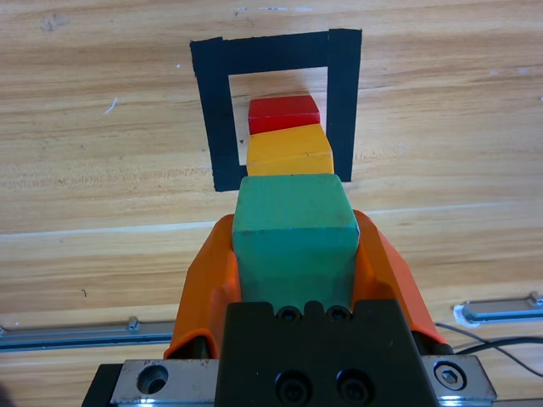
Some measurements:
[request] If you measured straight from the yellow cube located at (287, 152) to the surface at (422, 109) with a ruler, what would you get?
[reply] 120 millimetres.
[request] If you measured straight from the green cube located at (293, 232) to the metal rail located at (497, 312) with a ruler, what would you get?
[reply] 308 millimetres.
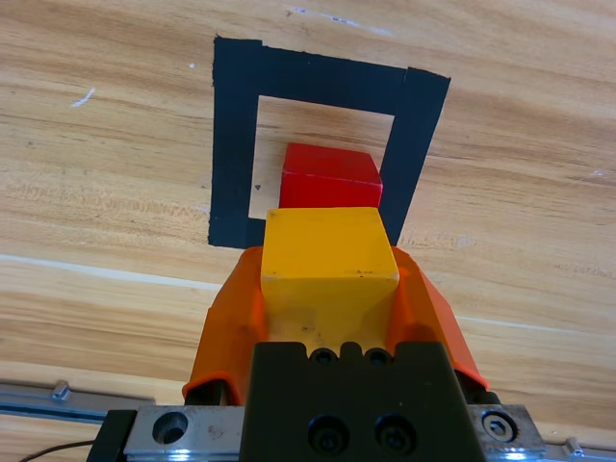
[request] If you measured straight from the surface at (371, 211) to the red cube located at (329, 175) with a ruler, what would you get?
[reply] 21 millimetres.
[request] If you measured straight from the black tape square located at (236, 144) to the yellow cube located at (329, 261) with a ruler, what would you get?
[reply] 89 millimetres.
